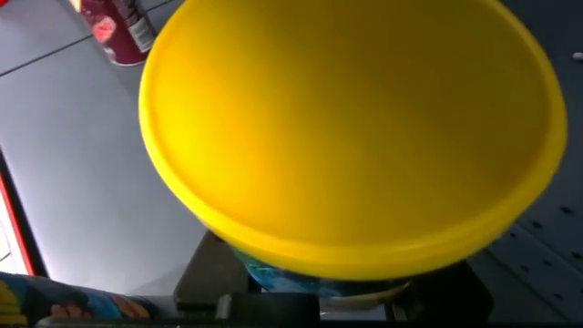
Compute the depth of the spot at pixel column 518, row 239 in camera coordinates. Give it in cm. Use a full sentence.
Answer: From the lens, the spot at pixel column 518, row 239 is about 20.7 centimeters away.
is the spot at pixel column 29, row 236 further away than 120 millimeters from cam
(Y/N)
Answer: Y
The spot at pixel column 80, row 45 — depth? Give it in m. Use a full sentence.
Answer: From the viewpoint of this photo, the spot at pixel column 80, row 45 is 0.412 meters away.
